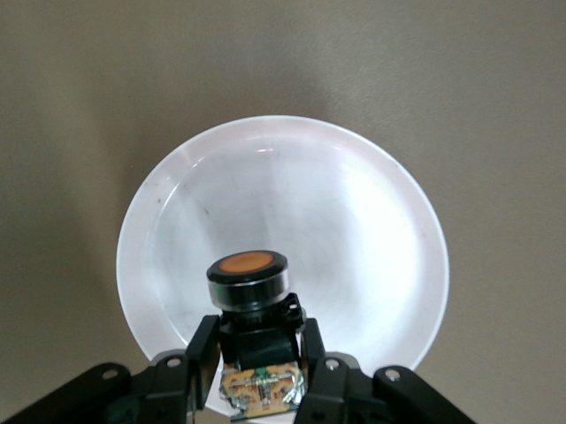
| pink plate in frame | Yes. |
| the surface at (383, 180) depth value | 18.1 centimetres. |
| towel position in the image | Not visible. |
